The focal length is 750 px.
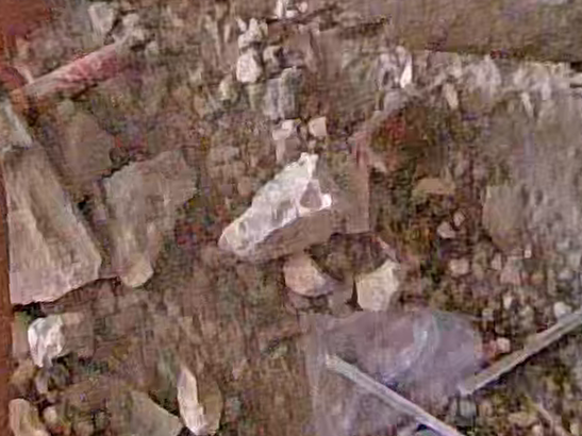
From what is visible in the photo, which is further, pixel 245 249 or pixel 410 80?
pixel 410 80

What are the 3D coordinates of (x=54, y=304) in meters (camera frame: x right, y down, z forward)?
(-0.193, 0.071, 0.597)

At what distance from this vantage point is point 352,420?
0.660 m

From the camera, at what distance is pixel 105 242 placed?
1.986 ft

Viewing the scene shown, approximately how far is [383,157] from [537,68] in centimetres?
16.7

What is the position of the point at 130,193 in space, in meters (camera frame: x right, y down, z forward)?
(-0.134, -0.021, 0.617)

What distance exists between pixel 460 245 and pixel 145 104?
312 millimetres

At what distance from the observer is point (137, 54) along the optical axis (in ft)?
2.231

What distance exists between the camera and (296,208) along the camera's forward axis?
0.624 metres

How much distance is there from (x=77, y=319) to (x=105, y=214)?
92 millimetres

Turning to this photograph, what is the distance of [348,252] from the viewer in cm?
66.7

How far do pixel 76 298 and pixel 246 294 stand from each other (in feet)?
0.488

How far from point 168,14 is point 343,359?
0.350 metres

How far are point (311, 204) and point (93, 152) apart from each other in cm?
19.0

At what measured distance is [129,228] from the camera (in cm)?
61.0

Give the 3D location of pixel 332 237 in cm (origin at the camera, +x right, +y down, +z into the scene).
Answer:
(3.6, 1.8, 66.6)

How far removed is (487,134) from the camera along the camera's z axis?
71.0 centimetres

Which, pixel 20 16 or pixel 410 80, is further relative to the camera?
pixel 410 80

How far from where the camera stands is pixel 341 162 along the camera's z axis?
0.683 meters

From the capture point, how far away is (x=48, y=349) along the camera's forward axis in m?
0.595

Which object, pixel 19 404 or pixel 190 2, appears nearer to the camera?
pixel 19 404
